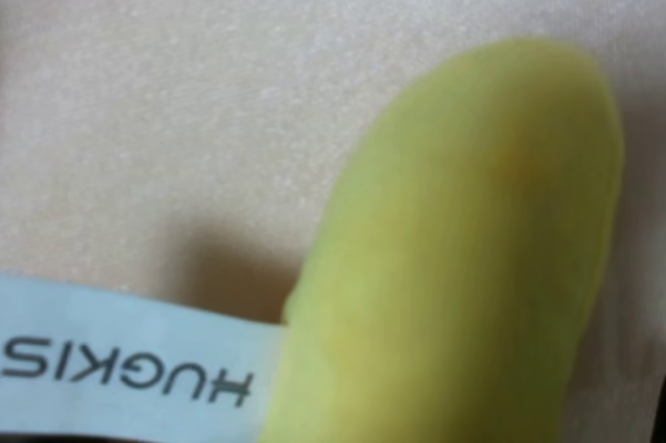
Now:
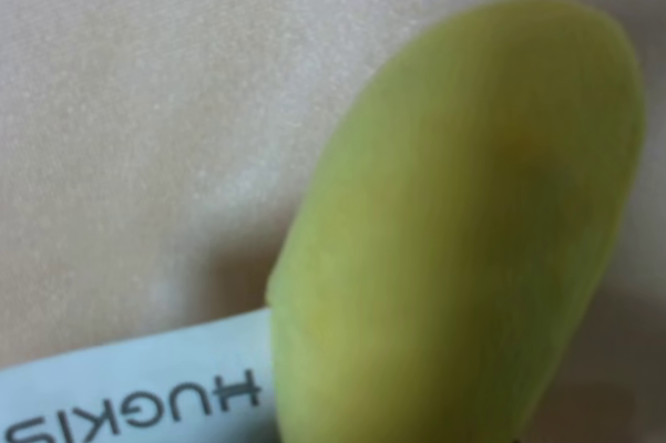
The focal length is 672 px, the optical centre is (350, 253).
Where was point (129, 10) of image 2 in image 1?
out of view
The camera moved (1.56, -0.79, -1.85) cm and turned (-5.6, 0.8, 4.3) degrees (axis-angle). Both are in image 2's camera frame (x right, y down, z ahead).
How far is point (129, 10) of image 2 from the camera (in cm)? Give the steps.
Match in image 1: out of view, so can't triangulate
Estimated depth ≈ 12.2 cm
